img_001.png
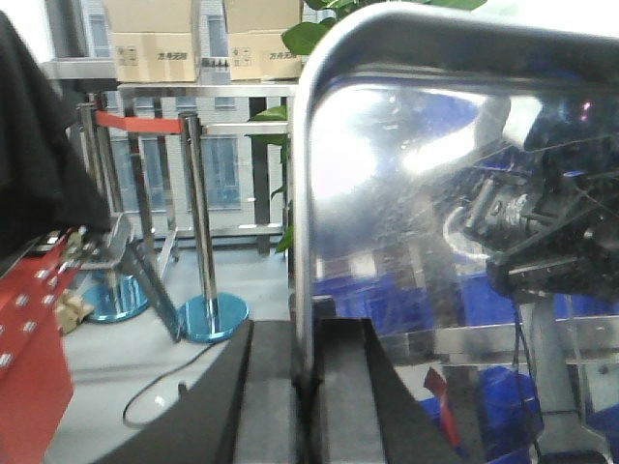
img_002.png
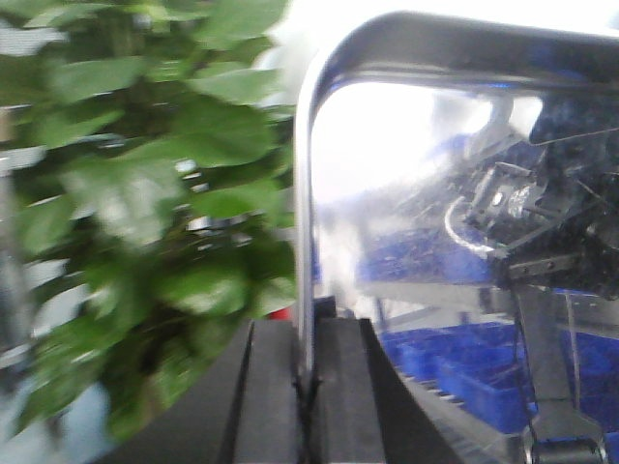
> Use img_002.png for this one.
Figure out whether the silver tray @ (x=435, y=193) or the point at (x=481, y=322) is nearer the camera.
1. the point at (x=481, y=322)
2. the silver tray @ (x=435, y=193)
2.
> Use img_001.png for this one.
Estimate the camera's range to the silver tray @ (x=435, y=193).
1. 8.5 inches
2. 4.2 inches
1.
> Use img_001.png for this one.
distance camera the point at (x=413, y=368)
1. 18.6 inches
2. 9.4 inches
2.
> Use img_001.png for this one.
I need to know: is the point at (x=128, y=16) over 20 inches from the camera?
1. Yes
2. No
1.
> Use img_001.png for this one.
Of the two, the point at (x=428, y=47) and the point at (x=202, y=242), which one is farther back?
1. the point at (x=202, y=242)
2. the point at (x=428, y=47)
1.
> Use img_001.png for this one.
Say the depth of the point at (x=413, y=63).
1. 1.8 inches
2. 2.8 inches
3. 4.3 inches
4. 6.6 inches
4.
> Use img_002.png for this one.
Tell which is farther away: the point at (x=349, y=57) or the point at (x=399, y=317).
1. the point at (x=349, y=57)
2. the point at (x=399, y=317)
2.
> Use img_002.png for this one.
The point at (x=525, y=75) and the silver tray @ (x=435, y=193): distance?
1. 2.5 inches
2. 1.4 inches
1.
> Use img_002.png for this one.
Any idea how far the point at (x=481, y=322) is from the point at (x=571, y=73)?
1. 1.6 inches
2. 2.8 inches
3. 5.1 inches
3.
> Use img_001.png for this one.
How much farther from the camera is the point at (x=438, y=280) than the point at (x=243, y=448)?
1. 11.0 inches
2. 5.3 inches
2.
